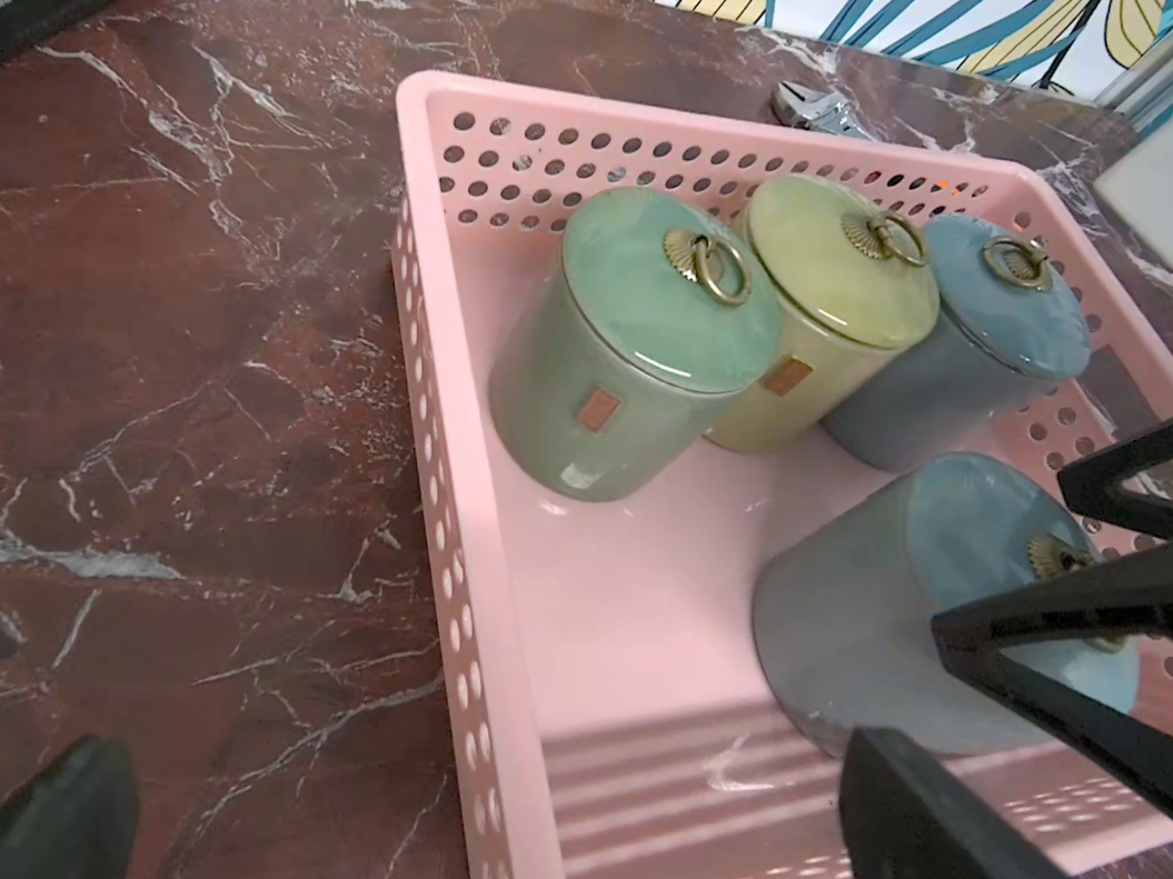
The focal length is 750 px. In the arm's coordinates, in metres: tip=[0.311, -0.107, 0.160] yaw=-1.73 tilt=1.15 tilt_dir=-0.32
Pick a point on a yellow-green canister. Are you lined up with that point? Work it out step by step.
Yellow-green canister: at (840, 256)
Spot straight below the gripper: (305, 864)
Offset right in the image ≈ 0.152 m
Offset up in the image ≈ 0.170 m
Image right, in the arm's axes = (cos(yaw), sin(yaw)) = (cos(-1.73), sin(-1.73)) = (-0.159, -0.987)
Image up, in the arm's axes = (-sin(yaw), cos(yaw)) = (0.987, -0.159)
Move = offset right * image right + offset up * image up = 0.152 * (-0.159, -0.987) + 0.170 * (0.987, -0.159) = (0.144, -0.177) m
Goal = tip + move = (0.311, -0.107) + (0.144, -0.177) = (0.455, -0.284) m
Length of the move = sqrt(0.144^2 + (-0.177)^2) = 0.228 m
Lined up (within 0.02 m)? 0.228 >= 0.02, so no
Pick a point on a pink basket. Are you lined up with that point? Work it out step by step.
Pink basket: at (655, 845)
Spot straight below the gripper: (305, 864)
Offset right in the image ≈ 0.108 m
Offset up in the image ≈ 0.007 m
Image right, in the arm's axes = (cos(yaw), sin(yaw)) = (cos(-1.73), sin(-1.73)) = (-0.159, -0.987)
Image up, in the arm's axes = (-sin(yaw), cos(yaw)) = (0.987, -0.159)
Move = offset right * image right + offset up * image up = 0.108 * (-0.159, -0.987) + 0.007 * (0.987, -0.159) = (-0.010, -0.108) m
Goal = tip + move = (0.311, -0.107) + (-0.010, -0.108) = (0.301, -0.215) m
Length of the move = sqrt((-0.010)^2 + (-0.108)^2) = 0.108 m
Lined up (within 0.02 m)? 0.108 >= 0.02, so no
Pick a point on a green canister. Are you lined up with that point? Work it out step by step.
Green canister: at (647, 335)
Spot straight below the gripper: (305, 864)
Offset right in the image ≈ 0.072 m
Offset up in the image ≈ 0.122 m
Image right, in the arm's axes = (cos(yaw), sin(yaw)) = (cos(-1.73), sin(-1.73)) = (-0.159, -0.987)
Image up, in the arm's axes = (-sin(yaw), cos(yaw)) = (0.987, -0.159)
Move = offset right * image right + offset up * image up = 0.072 * (-0.159, -0.987) + 0.122 * (0.987, -0.159) = (0.109, -0.090) m
Goal = tip + move = (0.311, -0.107) + (0.109, -0.090) = (0.420, -0.197) m
Length of the move = sqrt(0.109^2 + (-0.090)^2) = 0.141 m
Lined up (within 0.02 m)? 0.141 >= 0.02, so no
